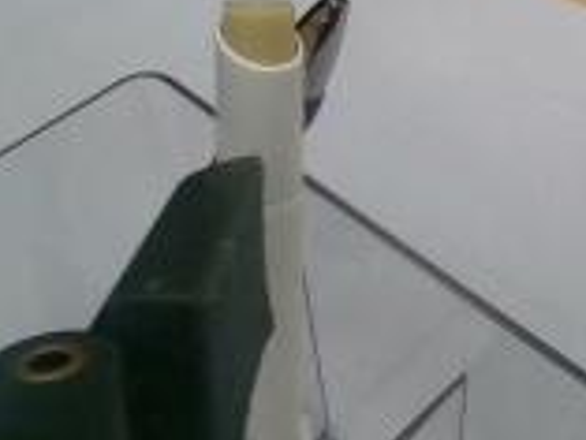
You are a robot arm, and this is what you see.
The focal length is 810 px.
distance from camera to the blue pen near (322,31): 9.7 centimeters
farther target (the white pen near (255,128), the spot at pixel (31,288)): The spot at pixel (31,288)
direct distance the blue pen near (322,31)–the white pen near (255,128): 1.4 centimeters
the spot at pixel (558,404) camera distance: 11.9 centimeters
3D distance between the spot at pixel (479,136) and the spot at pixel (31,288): 17.0 centimeters
